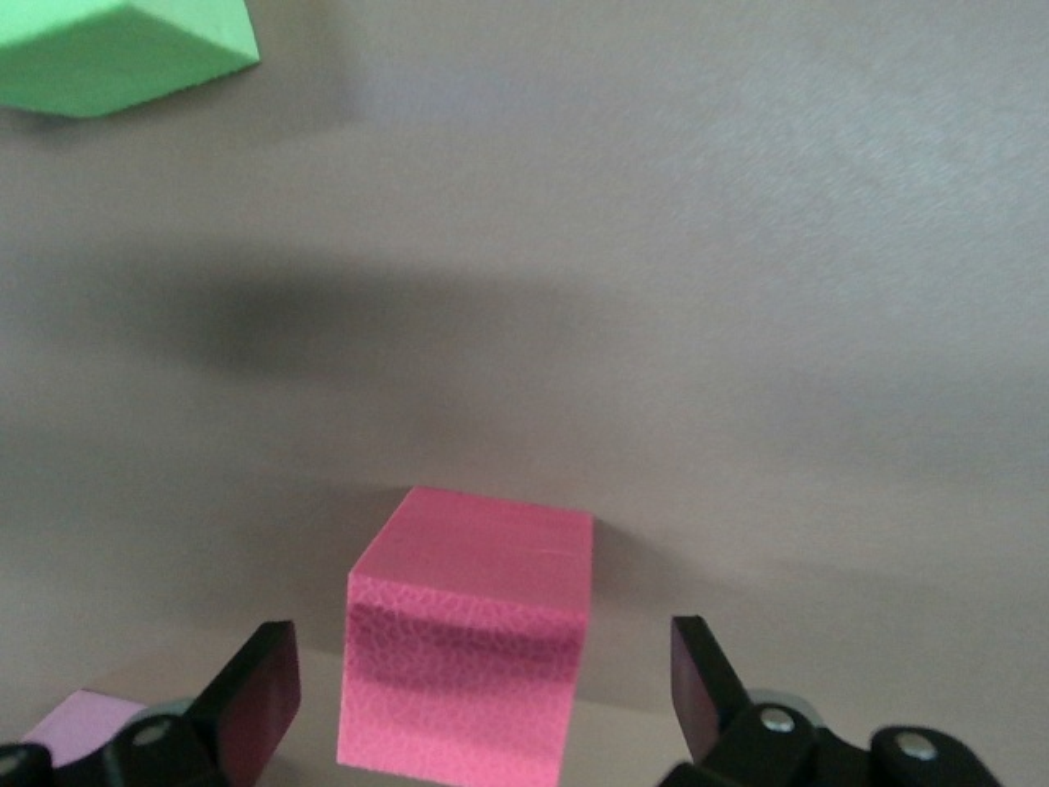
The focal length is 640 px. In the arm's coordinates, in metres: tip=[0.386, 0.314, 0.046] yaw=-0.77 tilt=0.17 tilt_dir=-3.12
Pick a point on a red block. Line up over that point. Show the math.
Red block: pixel (467, 648)
Spot straight below the gripper: (486, 627)
Gap right in the picture ≈ -0.004 m
Gap up in the picture ≈ -0.002 m
Picture right, in the arm's axes = (cos(yaw), sin(yaw)) = (cos(-0.77), sin(-0.77)) = (0.718, -0.696)
Picture up, in the arm's axes = (-sin(yaw), cos(yaw)) = (0.696, 0.718)
Move = gap right · picture right + gap up · picture up = -0.004 · (0.718, -0.696) + (-0.002) · (0.696, 0.718) = (-0.004, 0.001) m
Goal = tip + move = (0.386, 0.314) + (-0.004, 0.001) = (0.382, 0.315) m
Length of the move = √((-0.004)² + 0.001²) = 0.004 m
Lined up before the move (within 0.02 m)? 0.004 < 0.02, so yes
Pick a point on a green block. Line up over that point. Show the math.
Green block: pixel (123, 50)
Spot straight below the gripper: (486, 627)
Gap right in the picture ≈ -0.088 m
Gap up in the picture ≈ 0.143 m
Picture right, in the arm's axes = (cos(yaw), sin(yaw)) = (cos(-0.77), sin(-0.77)) = (0.718, -0.696)
Picture up, in the arm's axes = (-sin(yaw), cos(yaw)) = (0.696, 0.718)
Move = gap right · picture right + gap up · picture up = -0.088 · (0.718, -0.696) + 0.143 · (0.696, 0.718) = (0.036, 0.164) m
Goal = tip + move = (0.386, 0.314) + (0.036, 0.164) = (0.422, 0.478) m
Length of the move = √(0.036² + 0.164²) = 0.168 m
Lined up before the move (within 0.02 m)? 0.168 ≥ 0.02, so no
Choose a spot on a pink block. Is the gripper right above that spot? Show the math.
Pink block: pixel (82, 722)
Spot straight below the gripper: (486, 627)
Gap right in the picture ≈ -0.165 m
Gap up in the picture ≈ -0.079 m
Picture right, in the arm's axes = (cos(yaw), sin(yaw)) = (cos(-0.77), sin(-0.77)) = (0.718, -0.696)
Picture up, in the arm's axes = (-sin(yaw), cos(yaw)) = (0.696, 0.718)
Move = gap right · picture right + gap up · picture up = -0.165 · (0.718, -0.696) + (-0.079) · (0.696, 0.718) = (-0.173, 0.058) m
Goal = tip + move = (0.386, 0.314) + (-0.173, 0.058) = (0.213, 0.372) m
Length of the move = √((-0.173)² + 0.058²) = 0.182 m
Lined up (within 0.02 m)? 0.182 ≥ 0.02, so no
